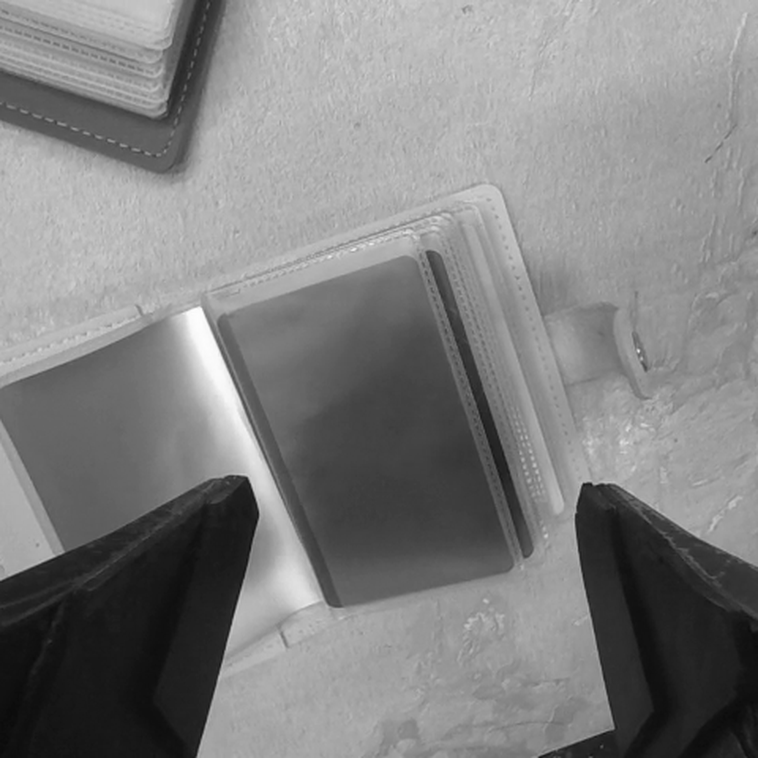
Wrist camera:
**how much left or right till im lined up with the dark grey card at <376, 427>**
Left: 1.1 centimeters

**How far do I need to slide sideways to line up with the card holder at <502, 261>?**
Right: 2.3 centimeters

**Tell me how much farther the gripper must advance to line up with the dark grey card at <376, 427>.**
2.8 centimeters

